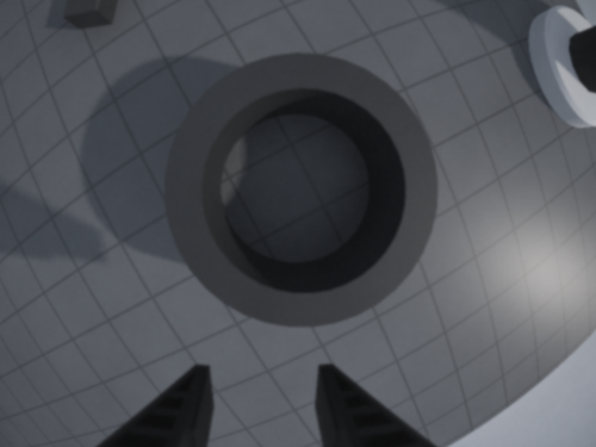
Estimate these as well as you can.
[request] How big is the sideways gap from the hand to the roll of tape seen at (382, 224), and which way, in mm? Leave out the unit. Use signs: + is right.
[reply] +51
[request] Starting from the current fingertip position, how should the arm move in the gripper frame to reach the block seen at (92, 1), in mm? Leave out the unit. Count right and down and forward as positive.
[reply] [-91, -159, +70]
[request] How far must the fingertips go to be at the spot at pixel (14, 415), in mm? Leave out the unit.
[reply] 265
[request] Please tell me how far I should go up or down in the gripper frame to center on the roll of tape seen at (382, 224). (Unit: mm) Leave out the unit. Positive means down.
[reply] -41
[request] How far is it, along the gripper's heading, from the fingertips to the roll of tape seen at (382, 224), in mm? Leave out the unit.
[reply] 52
